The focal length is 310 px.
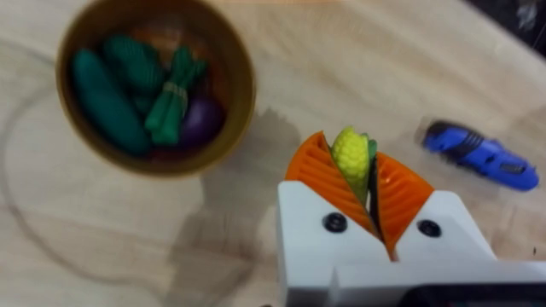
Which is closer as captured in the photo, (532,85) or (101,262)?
(101,262)

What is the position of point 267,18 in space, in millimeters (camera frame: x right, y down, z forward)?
(-4, -163, 365)

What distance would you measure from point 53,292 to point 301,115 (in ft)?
1.038

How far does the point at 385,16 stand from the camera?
16.54 inches

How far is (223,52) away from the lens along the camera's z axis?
0.313 meters

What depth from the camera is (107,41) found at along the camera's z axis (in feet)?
0.917

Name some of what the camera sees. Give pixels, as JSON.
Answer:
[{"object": "yellow corn vegetable", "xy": [351, 154]}]

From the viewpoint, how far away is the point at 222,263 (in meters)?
0.348

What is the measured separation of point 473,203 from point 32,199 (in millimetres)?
559

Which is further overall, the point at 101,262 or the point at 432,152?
the point at 432,152

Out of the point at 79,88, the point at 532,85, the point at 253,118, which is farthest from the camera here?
the point at 532,85

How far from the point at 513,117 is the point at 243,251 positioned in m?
0.481

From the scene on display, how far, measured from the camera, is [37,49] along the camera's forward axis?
289 mm

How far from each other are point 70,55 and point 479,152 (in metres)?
0.479

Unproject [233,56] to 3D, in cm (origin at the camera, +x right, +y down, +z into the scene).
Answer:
(-3.6, -9.8, 30.4)

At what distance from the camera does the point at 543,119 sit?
528 millimetres

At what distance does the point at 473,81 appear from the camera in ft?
1.562

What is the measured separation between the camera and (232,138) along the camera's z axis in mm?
290
